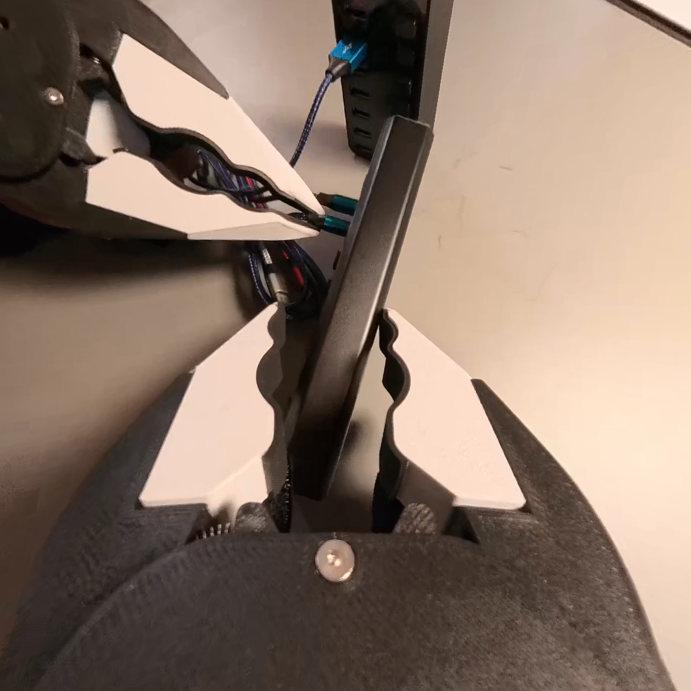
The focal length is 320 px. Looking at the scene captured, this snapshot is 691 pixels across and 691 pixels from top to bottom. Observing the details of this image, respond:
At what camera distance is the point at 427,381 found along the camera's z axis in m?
0.095

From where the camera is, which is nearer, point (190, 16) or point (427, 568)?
point (427, 568)

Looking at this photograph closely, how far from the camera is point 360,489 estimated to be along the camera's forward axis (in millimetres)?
161

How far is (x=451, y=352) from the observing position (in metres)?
0.177

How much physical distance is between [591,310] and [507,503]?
0.156 m

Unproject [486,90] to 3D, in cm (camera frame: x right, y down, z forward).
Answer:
(10.0, -18.2, 22.8)

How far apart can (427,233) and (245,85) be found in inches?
8.10

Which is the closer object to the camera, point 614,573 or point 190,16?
point 614,573

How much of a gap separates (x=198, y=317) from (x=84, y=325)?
0.080 meters

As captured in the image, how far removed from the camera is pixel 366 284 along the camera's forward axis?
13.2 cm

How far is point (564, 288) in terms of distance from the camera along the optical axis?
0.180m

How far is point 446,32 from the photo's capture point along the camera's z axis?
152 millimetres

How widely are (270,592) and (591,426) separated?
0.170 meters

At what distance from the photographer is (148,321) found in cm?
20.2

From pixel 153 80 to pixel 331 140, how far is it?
13.2 cm

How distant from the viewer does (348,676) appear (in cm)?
4.1

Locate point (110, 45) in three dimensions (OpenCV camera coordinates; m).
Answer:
(-0.090, -0.115, 0.118)

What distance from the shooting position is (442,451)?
75mm

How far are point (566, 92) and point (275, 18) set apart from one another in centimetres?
25.2

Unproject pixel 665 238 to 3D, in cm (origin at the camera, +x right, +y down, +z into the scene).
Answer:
(17.7, -5.9, 18.2)
